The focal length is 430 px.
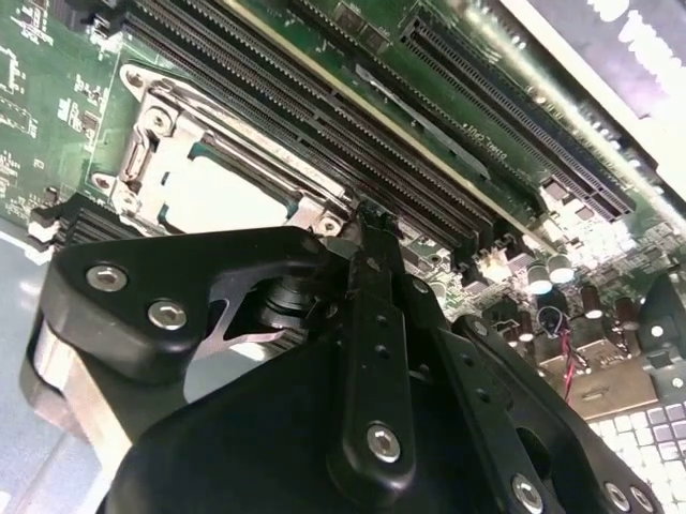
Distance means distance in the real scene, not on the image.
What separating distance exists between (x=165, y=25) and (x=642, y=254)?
17.6 cm

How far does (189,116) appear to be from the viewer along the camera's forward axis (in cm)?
13.9

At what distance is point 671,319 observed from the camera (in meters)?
0.154

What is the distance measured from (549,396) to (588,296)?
84 millimetres

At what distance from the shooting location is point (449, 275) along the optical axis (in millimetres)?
178

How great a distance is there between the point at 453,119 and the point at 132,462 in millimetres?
118

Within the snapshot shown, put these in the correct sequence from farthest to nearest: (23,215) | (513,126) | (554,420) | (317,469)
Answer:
1. (23,215)
2. (513,126)
3. (554,420)
4. (317,469)

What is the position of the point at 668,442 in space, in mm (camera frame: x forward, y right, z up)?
(149, 116, -67)

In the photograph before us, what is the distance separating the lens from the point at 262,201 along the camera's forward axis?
0.513 feet

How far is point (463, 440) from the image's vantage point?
0.073 m

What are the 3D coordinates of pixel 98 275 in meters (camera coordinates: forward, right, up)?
(0.070, -0.040, -0.003)

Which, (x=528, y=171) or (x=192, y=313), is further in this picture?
(x=528, y=171)

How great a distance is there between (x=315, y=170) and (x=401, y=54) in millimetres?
49

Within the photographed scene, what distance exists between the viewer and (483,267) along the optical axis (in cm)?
14.9

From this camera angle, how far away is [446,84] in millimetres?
121

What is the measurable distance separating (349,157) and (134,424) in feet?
0.346

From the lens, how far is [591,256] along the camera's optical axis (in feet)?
0.517

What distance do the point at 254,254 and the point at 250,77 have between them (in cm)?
6.3

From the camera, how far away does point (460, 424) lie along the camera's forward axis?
0.248ft

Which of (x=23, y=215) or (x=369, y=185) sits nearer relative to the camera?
(x=369, y=185)

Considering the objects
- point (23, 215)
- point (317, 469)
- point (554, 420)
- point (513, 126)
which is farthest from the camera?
point (23, 215)

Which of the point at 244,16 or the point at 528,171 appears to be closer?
the point at 244,16

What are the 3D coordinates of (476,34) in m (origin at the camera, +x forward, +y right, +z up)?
(0.111, 0.036, 0.058)
